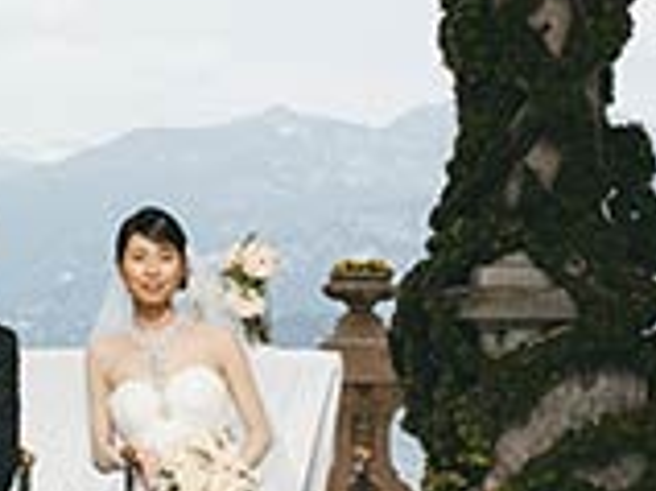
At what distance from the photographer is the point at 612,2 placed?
726 centimetres

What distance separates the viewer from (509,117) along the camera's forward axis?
723 cm

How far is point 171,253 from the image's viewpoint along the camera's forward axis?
5.22 meters

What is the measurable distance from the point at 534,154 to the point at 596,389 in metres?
1.02

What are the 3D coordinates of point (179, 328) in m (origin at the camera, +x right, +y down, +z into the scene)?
(-0.48, 0.27, 5.33)

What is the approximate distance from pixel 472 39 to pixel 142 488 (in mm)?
2782

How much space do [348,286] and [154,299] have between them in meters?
6.30

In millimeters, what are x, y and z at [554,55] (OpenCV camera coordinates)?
(931, -795, 7170)

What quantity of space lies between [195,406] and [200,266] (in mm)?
828

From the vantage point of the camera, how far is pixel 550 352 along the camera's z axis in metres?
6.97

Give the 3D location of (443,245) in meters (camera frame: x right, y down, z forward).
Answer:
(0.48, 0.00, 7.31)

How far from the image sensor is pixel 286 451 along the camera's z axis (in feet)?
18.8

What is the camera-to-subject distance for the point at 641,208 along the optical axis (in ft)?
24.0

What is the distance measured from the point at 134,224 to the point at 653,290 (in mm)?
2717

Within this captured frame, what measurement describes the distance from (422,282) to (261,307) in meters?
1.14

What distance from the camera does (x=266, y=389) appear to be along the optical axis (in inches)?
229

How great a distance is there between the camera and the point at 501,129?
7229 mm

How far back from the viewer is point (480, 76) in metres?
7.24
